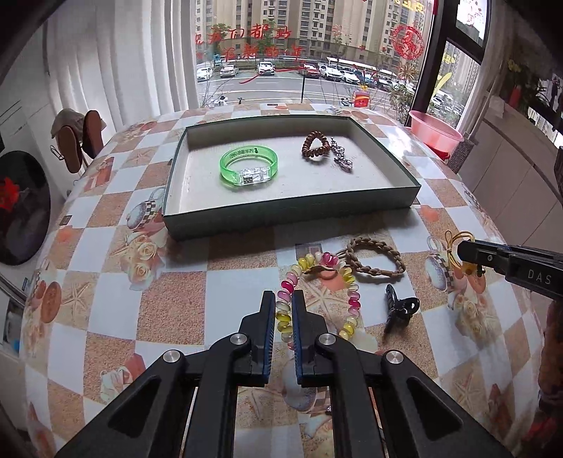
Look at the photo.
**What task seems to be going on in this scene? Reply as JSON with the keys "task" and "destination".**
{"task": "collecting bracelets and hair accessories from the table", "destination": "shallow box"}

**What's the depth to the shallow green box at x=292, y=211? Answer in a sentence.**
The depth at the shallow green box at x=292, y=211 is 20.5 cm.

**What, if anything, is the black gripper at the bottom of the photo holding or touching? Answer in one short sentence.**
Its tips are at a beaded bracelet with yellow, pink and clear beads.

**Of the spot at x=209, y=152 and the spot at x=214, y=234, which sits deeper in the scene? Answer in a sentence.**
Of the spot at x=209, y=152 and the spot at x=214, y=234, the more remote from the camera is the spot at x=209, y=152.

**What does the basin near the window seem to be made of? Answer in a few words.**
Pink plastic

